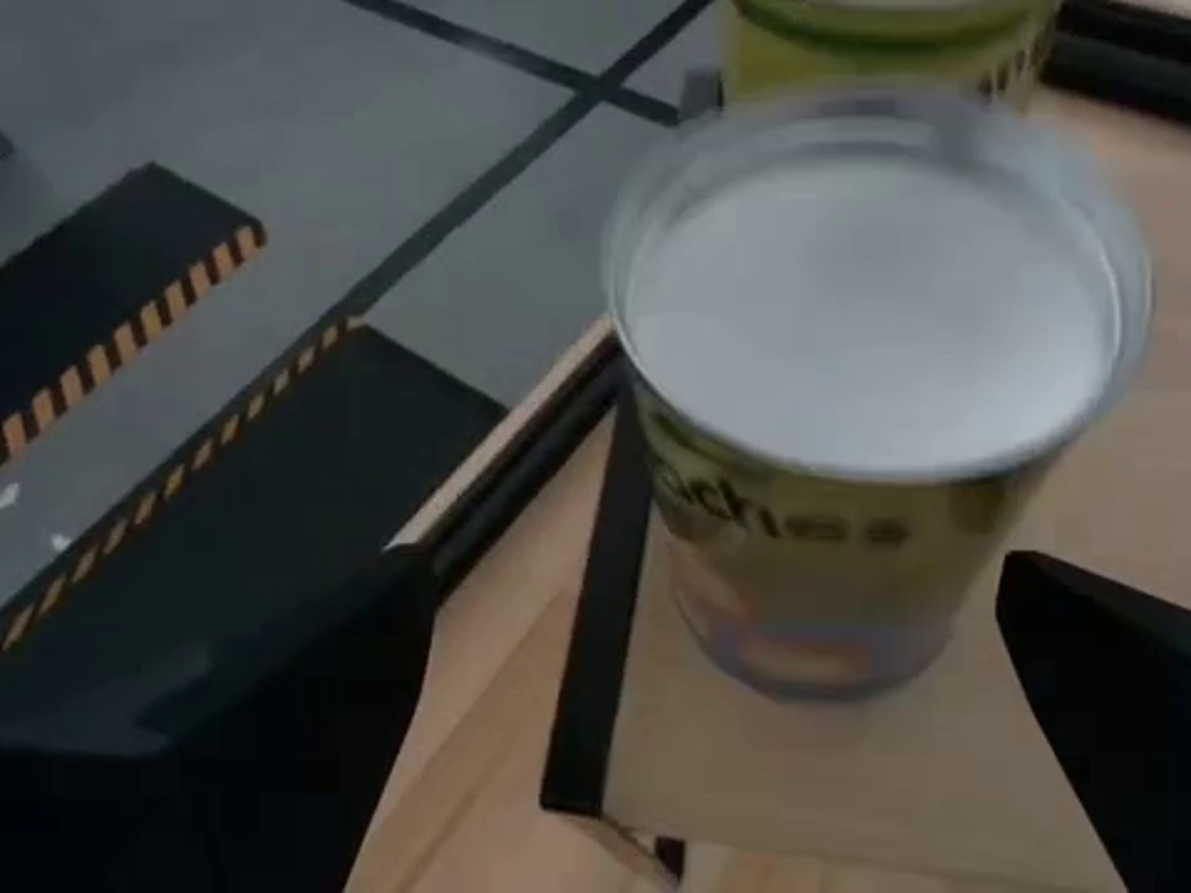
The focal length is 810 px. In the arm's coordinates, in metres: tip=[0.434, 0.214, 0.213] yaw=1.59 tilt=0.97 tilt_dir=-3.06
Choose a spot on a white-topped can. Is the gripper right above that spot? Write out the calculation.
White-topped can: pixel (872, 395)
Spot straight below the gripper: (747, 740)
Error right in the image ≈ 0.016 m
Error up in the image ≈ 0.010 m
Image right, in the arm's axes = (cos(yaw), sin(yaw)) = (cos(1.59), sin(1.59)) = (-0.019, 1.000)
Image up, in the arm's axes = (-sin(yaw), cos(yaw)) = (-1.000, -0.019)
Move = error right × image right + error up × image up = 0.016 × (-0.019, 1.000) + 0.010 × (-1.000, -0.019) = (-0.010, 0.016) m
Target = tip + move = (0.434, 0.214) + (-0.010, 0.016) = (0.424, 0.230) m
Distance to move = √((-0.010)² + 0.016²) = 0.019 m
Lined up (within 0.02 m)? 0.019 < 0.02, so yes
